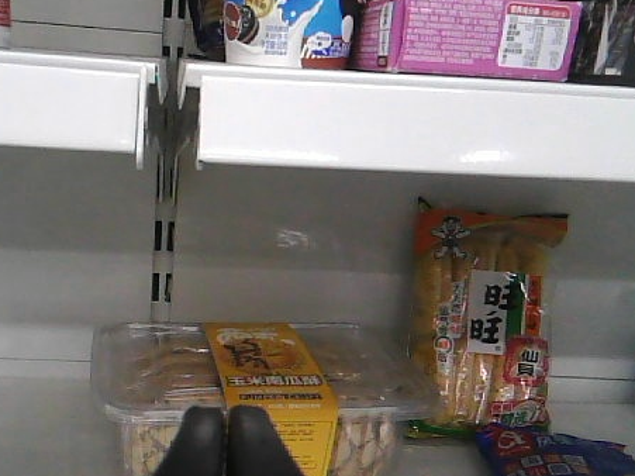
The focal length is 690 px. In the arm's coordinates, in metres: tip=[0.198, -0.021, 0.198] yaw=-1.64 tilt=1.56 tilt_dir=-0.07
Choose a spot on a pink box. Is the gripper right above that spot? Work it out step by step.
Pink box: pixel (414, 31)
Spot straight below the gripper: below the picture
Offset right in the picture ~ 0.079 m
Offset up in the picture ~ 0.232 m
Picture right, in the arm's axes = (cos(yaw), sin(yaw)) = (cos(-1.64), sin(-1.64)) = (-0.069, -0.998)
Picture up, in the arm's axes = (-sin(yaw), cos(yaw)) = (0.998, -0.069)
Move = offset right * picture right + offset up * picture up = 0.079 * (-0.069, -0.998) + 0.232 * (0.998, -0.069) = (0.226, -0.095) m
Target = tip + move = (0.198, -0.021) + (0.226, -0.095) = (0.424, -0.116) m
Length of the move = sqrt(0.226**2 + (-0.095)**2) = 0.245 m
Lined up (within 0.02 m)? 0.245 >= 0.02, so no
